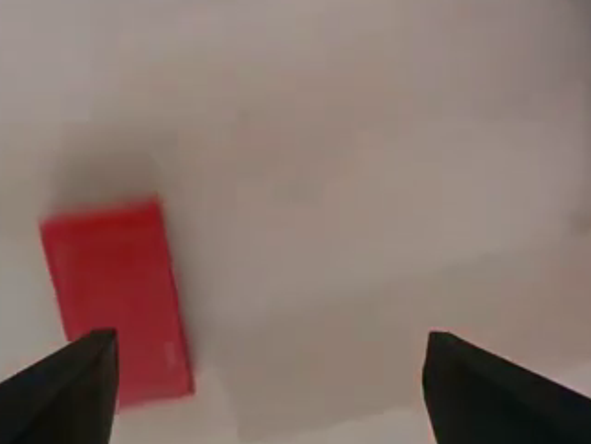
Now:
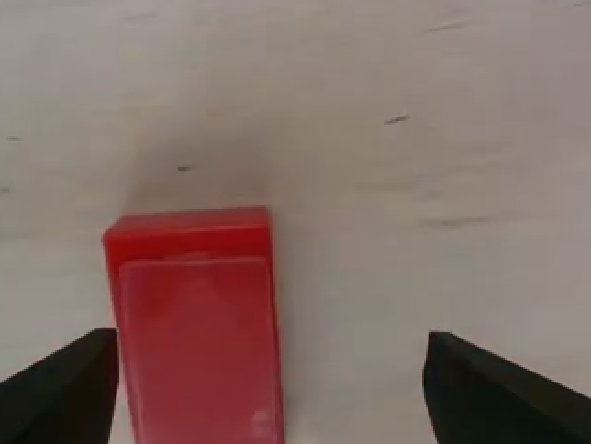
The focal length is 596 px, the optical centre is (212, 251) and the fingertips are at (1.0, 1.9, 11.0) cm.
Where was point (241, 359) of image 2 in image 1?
[151, 306]
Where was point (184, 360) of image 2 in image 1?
[109, 312]
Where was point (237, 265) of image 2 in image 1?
[141, 237]
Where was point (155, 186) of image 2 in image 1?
[72, 187]
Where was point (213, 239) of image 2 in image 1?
[122, 220]
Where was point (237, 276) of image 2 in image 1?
[143, 246]
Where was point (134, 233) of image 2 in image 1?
[64, 222]
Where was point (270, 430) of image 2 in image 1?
[178, 358]
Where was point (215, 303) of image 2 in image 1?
[128, 268]
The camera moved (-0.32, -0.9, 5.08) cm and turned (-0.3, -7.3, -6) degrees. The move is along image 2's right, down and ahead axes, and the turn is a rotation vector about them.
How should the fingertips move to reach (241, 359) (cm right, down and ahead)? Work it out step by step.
Same point in image 1: (151, 306)
Lens distortion: small
Corrected for the turn = (151, 306) rotated by (0.3, 7.3, 6) degrees = (222, 300)
Disparity in y = 300 − 359 = -59 px
Pixels from centre = 300 − 251 = 49 px
Depth = (focal length × move down − pixels from centre × move ahead) ÷ disparity = (596 × (-0.9) − 49 × 5.08) ÷ (-59) = (-536.4 − 248.92) ÷ (-59) = -785.32 ÷ (-59) = 13.3 cm
Right of the camera = (x − centre x) × depth ÷ focal length = (241 − 212) × 13.3 ÷ 596 = 0.6 cm
Down from the camera = (y − centre y) × depth ÷ focal length = (359 − 251) × 13.3 ÷ 596 = 2.4 cm
From the fingertips = (right, down, depth) − fingertips = (0.6, 2.4, 13.3) − (1.0, 1.9, 11.0) = (-0.4, 0.5, 2.3) cm
Between the fingers? no
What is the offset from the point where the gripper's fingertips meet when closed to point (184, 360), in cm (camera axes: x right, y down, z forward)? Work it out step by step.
Same point in image 1: (109, 312)
Lens distortion: small
Corrected for the turn = (109, 312) rotated by (0.3, 7.3, 6) degrees = (180, 301)
Disparity in y = 301 − 360 = -59 px
Pixels from centre = 301 − 251 = 50 px
Depth = (focal length × move down − pixels from centre × move ahead) ÷ disparity = (596 × (-0.9) − 50 × 5.08) ÷ (-59) = (-536.4 − 254) ÷ (-59) = -790.4 ÷ (-59) = 13.4 cm
Right of the camera = (x − centre x) × depth ÷ focal length = (184 − 212) × 13.4 ÷ 596 = -0.6 cm
Down from the camera = (y − centre y) × depth ÷ focal length = (360 − 251) × 13.4 ÷ 596 = 2.5 cm
From the fingertips = (right, down, depth) − fingertips = (-0.6, 2.5, 13.4) − (1.0, 1.9, 11.0) = (-1.6, 0.6, 2.4) cm
Between the fingers? no
